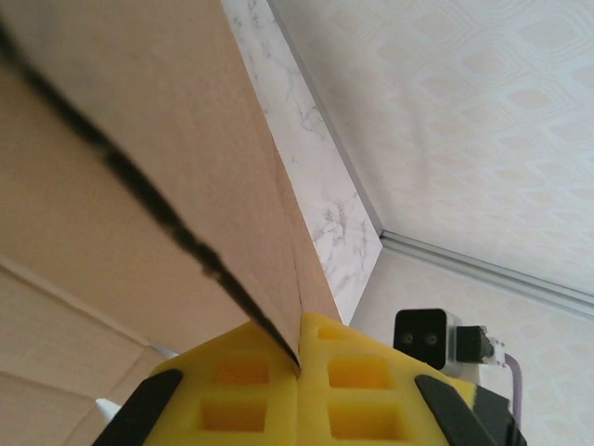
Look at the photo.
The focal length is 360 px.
The range from the camera to the spot at pixel (x=534, y=258) is 57.5 cm.
Measured from the camera, the spot at pixel (x=357, y=121) is 43.0 cm away.
The spot at pixel (x=271, y=57) appears at a camera distance of 30.5 cm.
The camera depth at the spot at pixel (x=333, y=325) is 8.5 cm.
For the spot at pixel (x=317, y=241) versus the spot at pixel (x=342, y=14), closer to the camera is the spot at pixel (x=342, y=14).
